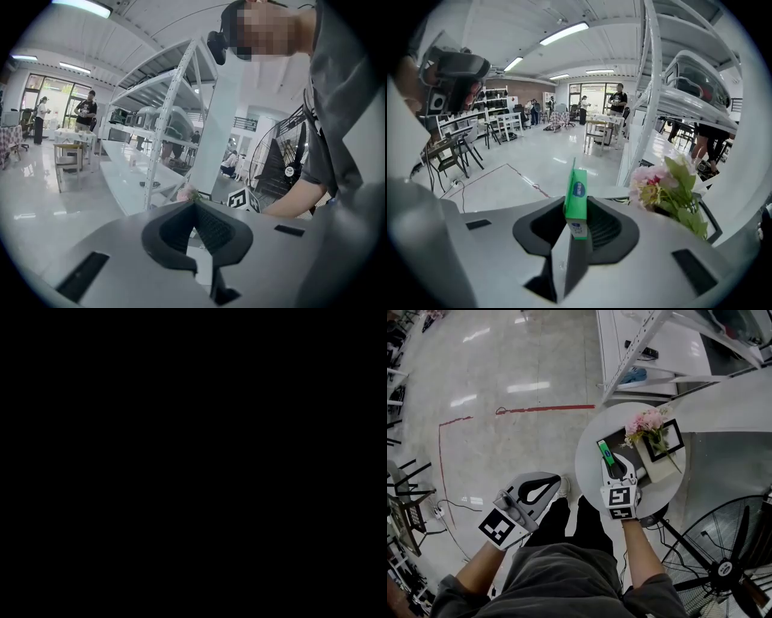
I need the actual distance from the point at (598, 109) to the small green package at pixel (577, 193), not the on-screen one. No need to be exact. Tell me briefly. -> Roughly 5.5 m in a straight line.
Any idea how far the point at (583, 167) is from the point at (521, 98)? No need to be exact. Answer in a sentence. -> I'd say 4.8 m.
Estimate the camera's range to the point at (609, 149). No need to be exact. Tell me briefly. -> Around 2.2 m.
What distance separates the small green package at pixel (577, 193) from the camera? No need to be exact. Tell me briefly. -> 0.1 m.
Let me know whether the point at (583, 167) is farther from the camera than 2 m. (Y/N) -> N
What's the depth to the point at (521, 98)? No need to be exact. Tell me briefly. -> About 3.8 m from the camera.
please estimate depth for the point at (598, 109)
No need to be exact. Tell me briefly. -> Close to 4.8 m.
